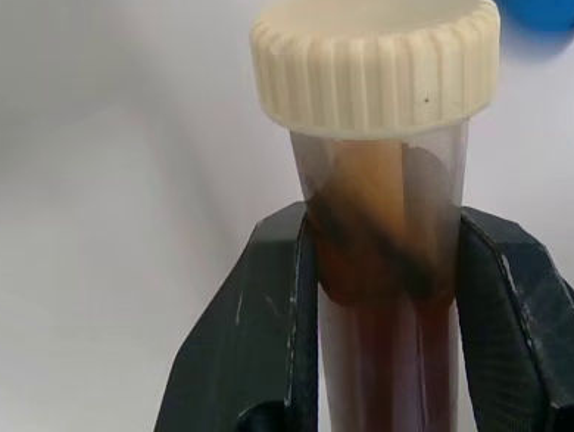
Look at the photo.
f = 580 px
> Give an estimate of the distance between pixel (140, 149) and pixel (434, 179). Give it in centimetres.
8.5 cm
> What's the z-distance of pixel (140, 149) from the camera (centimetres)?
14.0 cm
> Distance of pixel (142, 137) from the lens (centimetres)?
14.0 cm
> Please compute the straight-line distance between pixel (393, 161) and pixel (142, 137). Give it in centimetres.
8.3 cm
